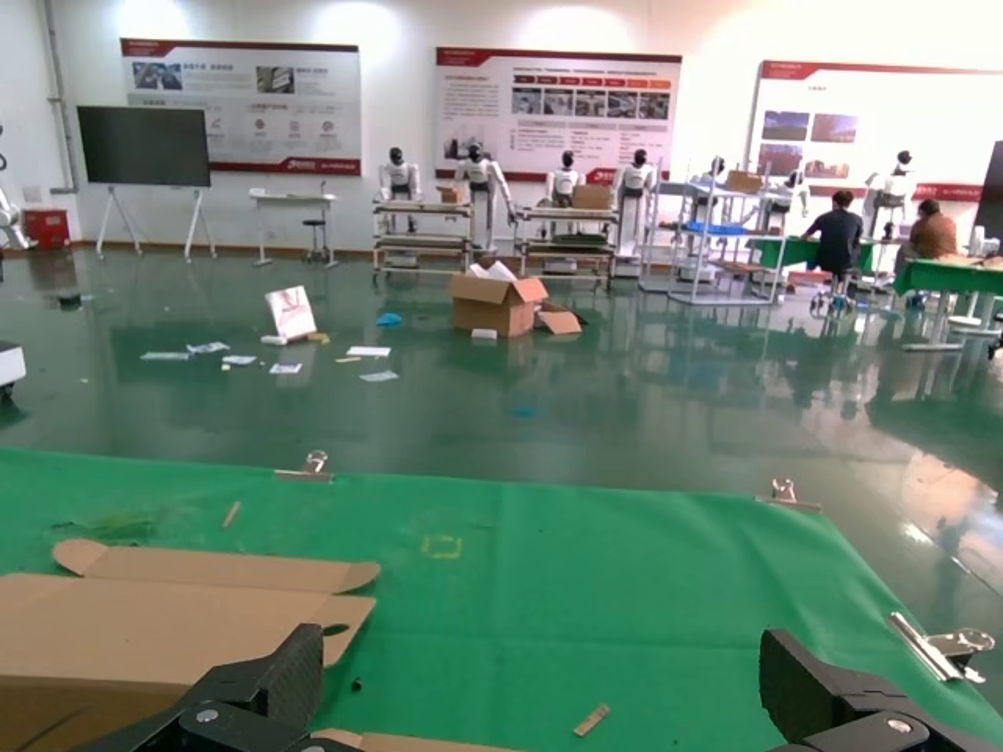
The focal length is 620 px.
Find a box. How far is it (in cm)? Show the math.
Location: (486, 304)
Edges: (454, 303), (535, 308)
Apparent span = √((535 - 454)² + (308 - 303)²) = 81 px
Physical span ≈ 58.3 cm
Depth = focal length · physical span / apparent span = 620 · 58.3 / 81 = 446.2 cm
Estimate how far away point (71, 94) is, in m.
6.31
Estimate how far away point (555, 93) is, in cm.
653.5
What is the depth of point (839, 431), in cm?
341.9
